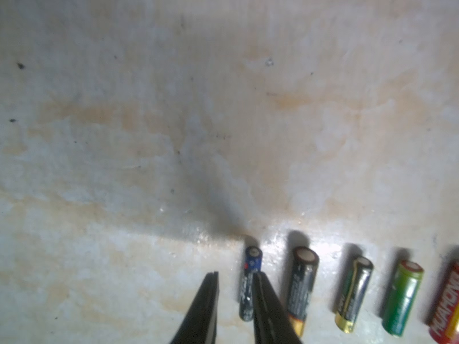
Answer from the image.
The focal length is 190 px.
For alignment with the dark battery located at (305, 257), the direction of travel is right.
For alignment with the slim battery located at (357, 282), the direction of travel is right.
